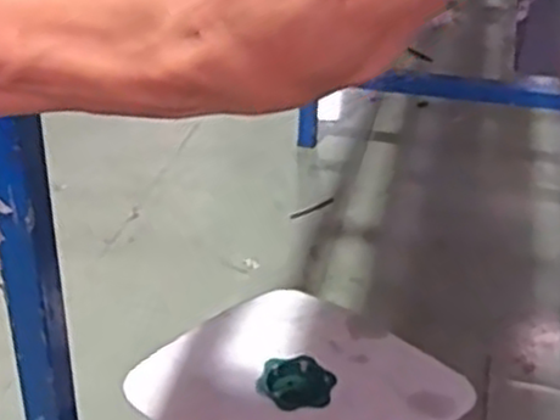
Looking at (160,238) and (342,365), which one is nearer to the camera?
(342,365)

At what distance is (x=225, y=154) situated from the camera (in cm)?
195.1

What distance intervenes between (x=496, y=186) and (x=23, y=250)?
49.95 inches

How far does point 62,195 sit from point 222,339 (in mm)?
860

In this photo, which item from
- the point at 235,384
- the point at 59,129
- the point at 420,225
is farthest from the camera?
the point at 59,129

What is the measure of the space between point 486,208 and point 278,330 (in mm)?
776

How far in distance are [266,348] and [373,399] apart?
0.469ft

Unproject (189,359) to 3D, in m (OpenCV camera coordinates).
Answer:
(-0.109, 0.179, 1.030)

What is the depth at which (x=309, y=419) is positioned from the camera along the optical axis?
965 mm

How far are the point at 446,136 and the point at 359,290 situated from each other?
2.016ft

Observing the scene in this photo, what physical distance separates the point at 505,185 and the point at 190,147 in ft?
2.24

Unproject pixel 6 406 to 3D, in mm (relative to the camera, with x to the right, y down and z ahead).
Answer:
(-409, 295, 1261)

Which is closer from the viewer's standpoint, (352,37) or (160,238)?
(352,37)

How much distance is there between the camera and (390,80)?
1911mm

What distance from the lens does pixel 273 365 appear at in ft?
3.40

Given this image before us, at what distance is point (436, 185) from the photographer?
187.9cm

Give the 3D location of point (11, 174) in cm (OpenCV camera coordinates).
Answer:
(-21.0, -2.7, 65.3)

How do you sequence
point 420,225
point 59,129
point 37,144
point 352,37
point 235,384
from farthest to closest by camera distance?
point 59,129 > point 420,225 > point 235,384 > point 37,144 > point 352,37

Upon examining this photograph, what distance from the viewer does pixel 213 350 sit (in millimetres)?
1047

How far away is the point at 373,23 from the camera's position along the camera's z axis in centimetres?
30.4

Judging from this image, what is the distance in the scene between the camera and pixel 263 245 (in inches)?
69.19

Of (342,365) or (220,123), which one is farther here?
(220,123)

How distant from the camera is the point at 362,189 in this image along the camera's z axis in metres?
1.90
